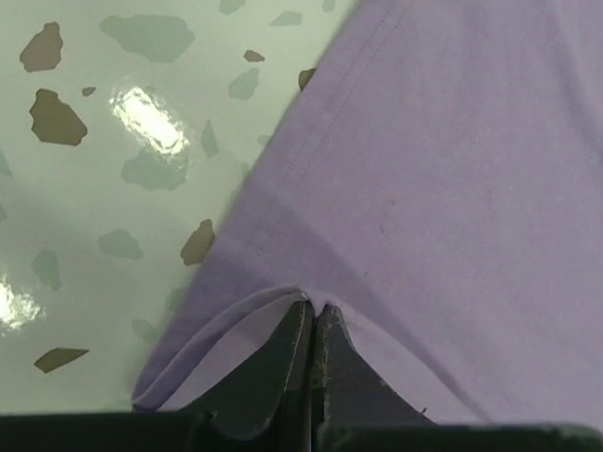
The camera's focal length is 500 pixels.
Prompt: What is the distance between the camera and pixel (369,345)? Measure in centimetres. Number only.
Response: 23.9

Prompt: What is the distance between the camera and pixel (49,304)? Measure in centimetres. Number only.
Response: 19.9

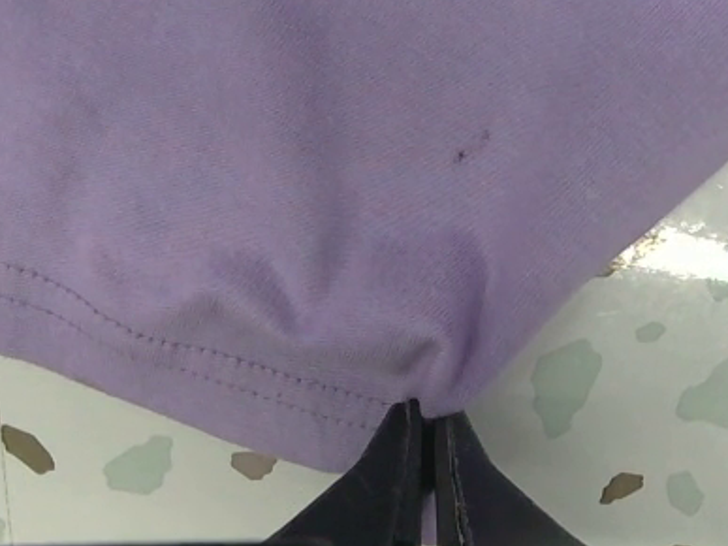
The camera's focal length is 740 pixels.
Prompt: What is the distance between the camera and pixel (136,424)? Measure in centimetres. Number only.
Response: 16.1

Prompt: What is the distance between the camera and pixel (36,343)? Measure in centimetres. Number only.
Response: 15.5

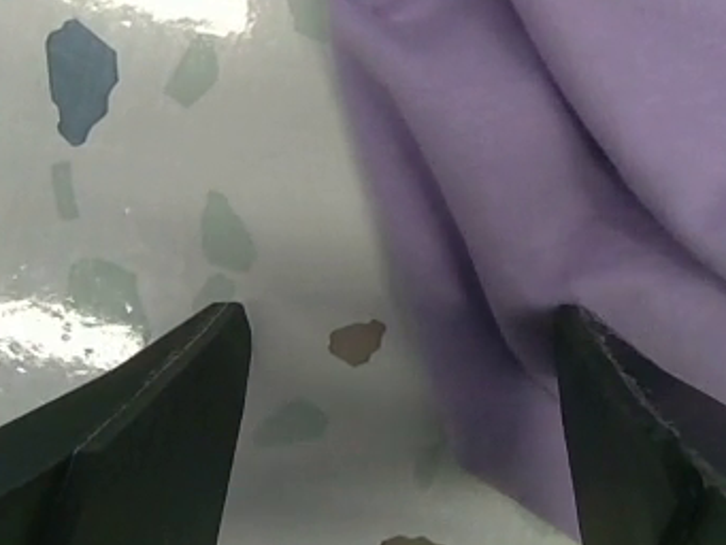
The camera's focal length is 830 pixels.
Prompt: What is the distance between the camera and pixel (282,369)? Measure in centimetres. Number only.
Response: 16.2

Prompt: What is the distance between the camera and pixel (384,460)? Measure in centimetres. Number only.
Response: 16.6

